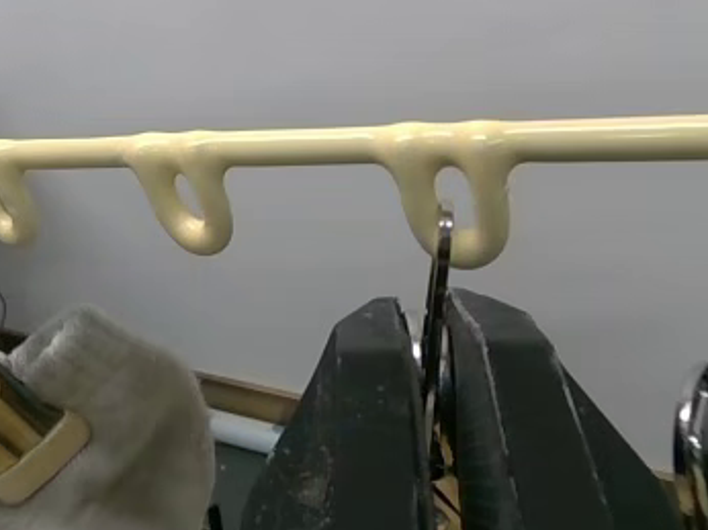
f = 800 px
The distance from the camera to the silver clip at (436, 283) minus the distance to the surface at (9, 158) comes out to -2.7 cm.
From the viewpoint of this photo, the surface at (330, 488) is 6.8 cm away.
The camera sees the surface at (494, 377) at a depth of 7.9 cm.
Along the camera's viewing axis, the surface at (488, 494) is 7.2 cm out.
